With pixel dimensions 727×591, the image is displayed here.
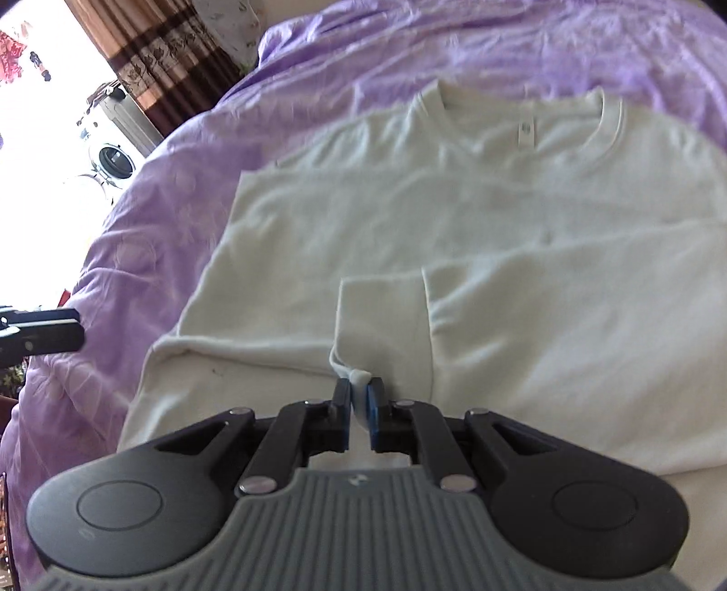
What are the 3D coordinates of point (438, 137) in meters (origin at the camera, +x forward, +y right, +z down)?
(0.245, 0.063, -0.133)

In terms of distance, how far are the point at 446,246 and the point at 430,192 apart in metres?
0.047

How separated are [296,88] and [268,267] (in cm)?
26.3

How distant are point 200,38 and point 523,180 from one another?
181.7 centimetres

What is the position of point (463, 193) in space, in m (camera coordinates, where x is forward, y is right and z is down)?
(0.219, 0.071, -0.077)

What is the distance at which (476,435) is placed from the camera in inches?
3.01

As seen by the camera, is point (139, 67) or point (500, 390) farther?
point (139, 67)

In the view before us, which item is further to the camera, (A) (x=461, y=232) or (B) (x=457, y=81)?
(B) (x=457, y=81)

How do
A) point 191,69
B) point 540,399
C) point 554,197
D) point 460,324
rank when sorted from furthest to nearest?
point 191,69 > point 554,197 > point 460,324 > point 540,399

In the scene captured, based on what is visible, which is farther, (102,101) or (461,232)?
(102,101)

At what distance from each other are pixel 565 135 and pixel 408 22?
0.374 m

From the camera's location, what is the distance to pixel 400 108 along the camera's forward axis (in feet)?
0.913

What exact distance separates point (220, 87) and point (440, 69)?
158.0 centimetres

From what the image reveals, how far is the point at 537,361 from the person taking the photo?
0.478 feet

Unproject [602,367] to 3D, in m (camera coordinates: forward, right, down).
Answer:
(0.129, 0.114, 0.029)

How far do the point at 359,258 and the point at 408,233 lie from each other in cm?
3.7

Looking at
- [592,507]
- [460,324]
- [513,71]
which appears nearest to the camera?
[592,507]

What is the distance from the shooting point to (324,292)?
0.723ft

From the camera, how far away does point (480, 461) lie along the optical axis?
7.2 centimetres

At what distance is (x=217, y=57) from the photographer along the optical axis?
4.265 ft

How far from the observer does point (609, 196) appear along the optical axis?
17.5 centimetres

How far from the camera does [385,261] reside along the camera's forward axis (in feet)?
0.715

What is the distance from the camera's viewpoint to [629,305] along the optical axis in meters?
0.138
